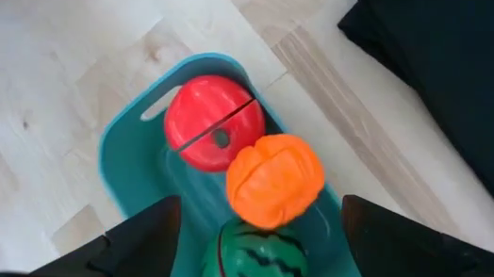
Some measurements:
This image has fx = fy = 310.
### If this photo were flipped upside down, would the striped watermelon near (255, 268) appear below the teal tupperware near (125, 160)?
No

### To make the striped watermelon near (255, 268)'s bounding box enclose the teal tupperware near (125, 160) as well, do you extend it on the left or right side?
Left

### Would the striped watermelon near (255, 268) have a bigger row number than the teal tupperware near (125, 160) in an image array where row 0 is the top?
Yes

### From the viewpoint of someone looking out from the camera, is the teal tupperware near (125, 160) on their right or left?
Left

